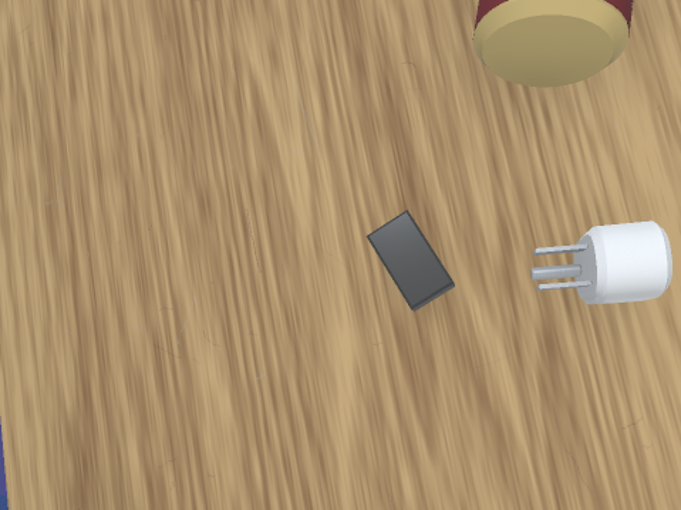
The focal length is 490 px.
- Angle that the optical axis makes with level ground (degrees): 73
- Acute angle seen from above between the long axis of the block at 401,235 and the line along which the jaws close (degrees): 59
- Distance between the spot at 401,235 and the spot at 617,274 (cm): 7.8
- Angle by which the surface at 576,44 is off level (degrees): 90
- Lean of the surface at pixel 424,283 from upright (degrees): 90
